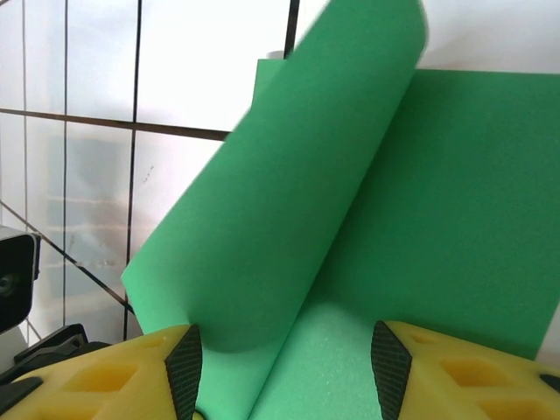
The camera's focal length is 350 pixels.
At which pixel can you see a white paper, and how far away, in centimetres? not in the image
